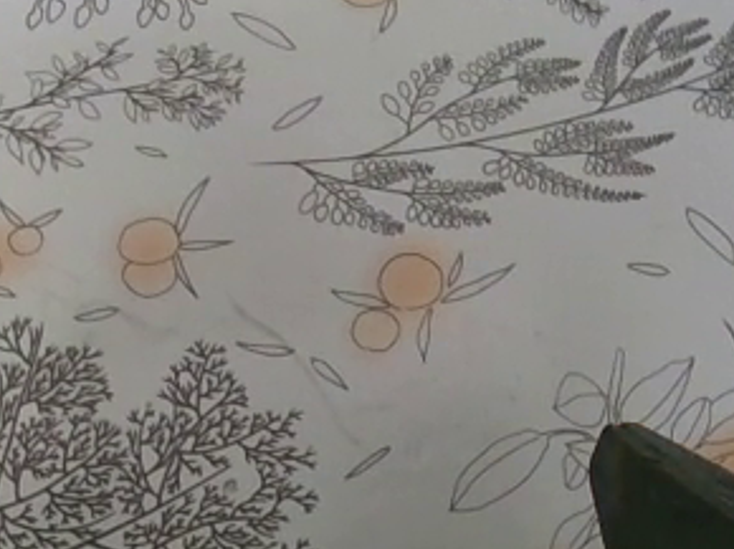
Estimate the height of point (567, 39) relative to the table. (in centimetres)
0 cm
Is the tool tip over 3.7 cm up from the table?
no
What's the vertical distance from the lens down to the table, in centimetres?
17 cm
